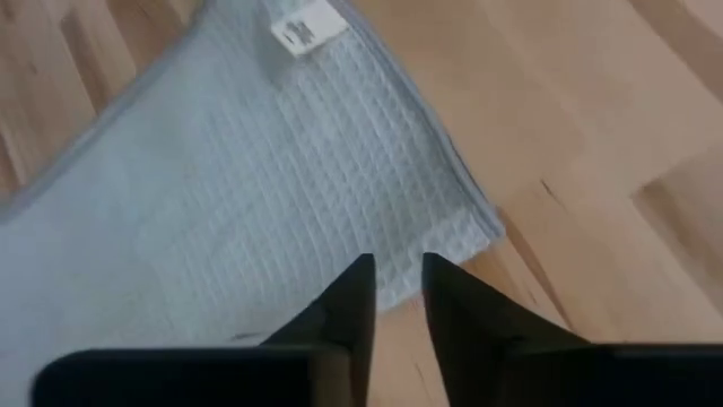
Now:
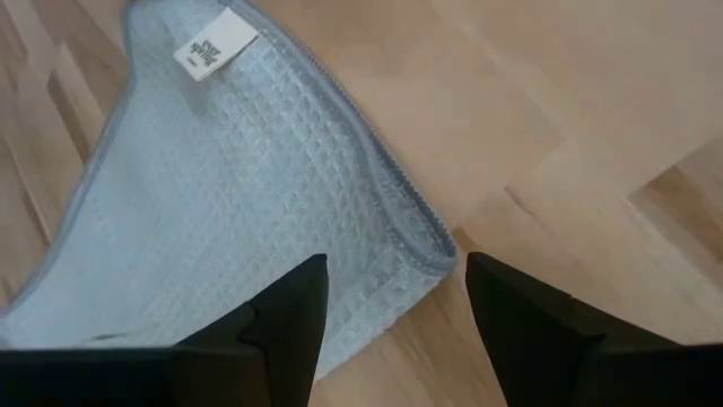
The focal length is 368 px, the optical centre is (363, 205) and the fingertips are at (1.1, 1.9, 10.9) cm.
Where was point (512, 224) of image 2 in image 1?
[544, 208]
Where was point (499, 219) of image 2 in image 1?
[534, 204]
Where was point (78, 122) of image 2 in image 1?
[98, 69]
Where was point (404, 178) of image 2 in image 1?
[459, 163]
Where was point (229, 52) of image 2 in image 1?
[323, 37]
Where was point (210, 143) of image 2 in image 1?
[271, 108]
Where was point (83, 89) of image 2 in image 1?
[113, 37]
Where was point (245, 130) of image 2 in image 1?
[314, 104]
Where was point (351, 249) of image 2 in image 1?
[416, 211]
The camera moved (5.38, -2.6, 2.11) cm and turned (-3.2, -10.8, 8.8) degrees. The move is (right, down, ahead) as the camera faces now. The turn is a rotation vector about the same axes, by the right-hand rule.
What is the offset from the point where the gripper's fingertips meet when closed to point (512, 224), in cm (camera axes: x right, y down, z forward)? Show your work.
In image 1: (544, 208)
Lens distortion: small
Corrected for the turn = (544, 208) rotated by (3.2, 10.8, -8.8) degrees = (637, 149)
Parallax in x = 637 - 512 = 125 px
Pixels from centre = 637 - 363 = 274 px
Depth = (focal length * move right - pixels from centre * move ahead) / parallax = (368 * 5.38 - 274 * 2.11) / 125 = (1979.84 - 578.14) / 125 = 1401.7 / 125 = 11.2 cm
Right of the camera = (x - centre x) * depth / focal length = (512 - 363) * 11.2 / 368 = 4.5 cm
Down from the camera = (y - centre y) * depth / focal length = (224 - 205) * 11.2 / 368 = 0.6 cm
From the fingertips = (right, down, depth) - fingertips = (4.5, 0.6, 11.2) - (1.1, 1.9, 10.9) = (3.4, -1.3, 0.3) cm
Would closing now pinch that exact spot? maybe
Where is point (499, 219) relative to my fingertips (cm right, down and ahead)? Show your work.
In image 1: (534, 204)
Lens distortion: small
Corrected for the turn = (534, 204) rotated by (3.2, 10.8, -8.8) degrees = (624, 147)
Parallax in x = 624 - 499 = 125 px
Pixels from centre = 624 - 363 = 261 px
Depth = (focal length * move right - pixels from centre * move ahead) / parallax = (368 * 5.38 - 261 * 2.11) / 125 = (1979.84 - 550.71) / 125 = 1429.13 / 125 = 11.4 cm
Right of the camera = (x - centre x) * depth / focal length = (499 - 363) * 11.4 / 368 = 4.2 cm
Down from the camera = (y - centre y) * depth / focal length = (219 - 205) * 11.4 / 368 = 0.4 cm
From the fingertips = (right, down, depth) - fingertips = (4.2, 0.4, 11.4) - (1.1, 1.9, 10.9) = (3.1, -1.5, 0.5) cm
Would closing now pinch that exact spot? maybe
